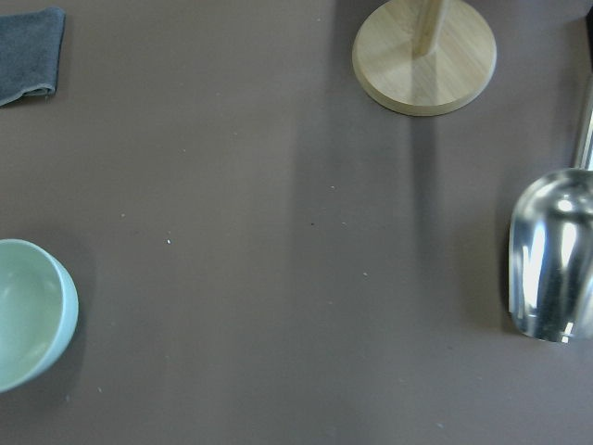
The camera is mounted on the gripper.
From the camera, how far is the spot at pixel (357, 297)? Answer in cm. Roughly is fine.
40
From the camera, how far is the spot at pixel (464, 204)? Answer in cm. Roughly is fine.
41
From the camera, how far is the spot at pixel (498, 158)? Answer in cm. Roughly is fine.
42
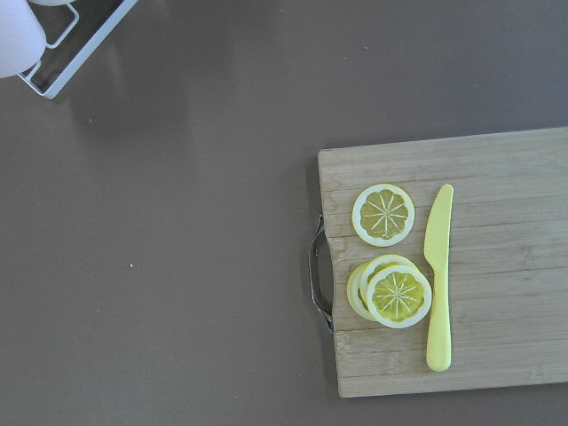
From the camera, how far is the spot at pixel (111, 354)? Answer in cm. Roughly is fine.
42
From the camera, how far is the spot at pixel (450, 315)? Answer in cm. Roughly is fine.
39
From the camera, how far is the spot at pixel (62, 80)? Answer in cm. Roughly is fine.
42
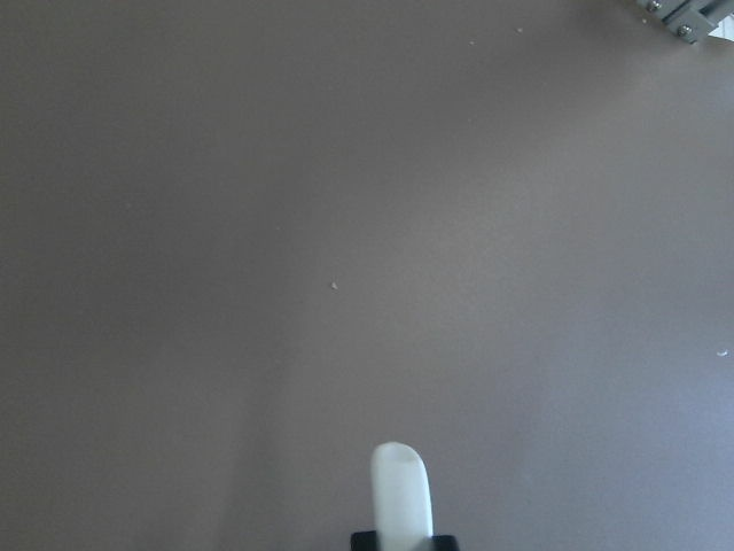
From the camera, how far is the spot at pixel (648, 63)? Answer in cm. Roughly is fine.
41
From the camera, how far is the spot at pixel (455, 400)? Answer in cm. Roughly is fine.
28
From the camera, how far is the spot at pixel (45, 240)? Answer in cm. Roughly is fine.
23
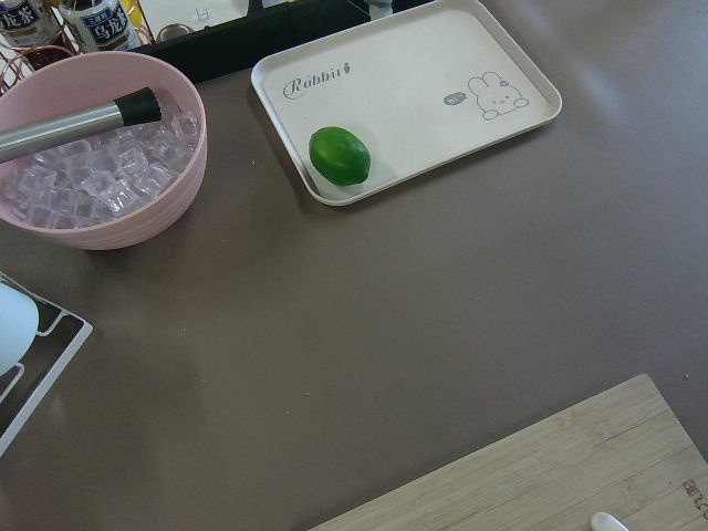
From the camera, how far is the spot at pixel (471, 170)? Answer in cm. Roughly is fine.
54
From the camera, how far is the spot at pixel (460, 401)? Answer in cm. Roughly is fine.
44
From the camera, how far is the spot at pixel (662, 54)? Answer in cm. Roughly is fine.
62
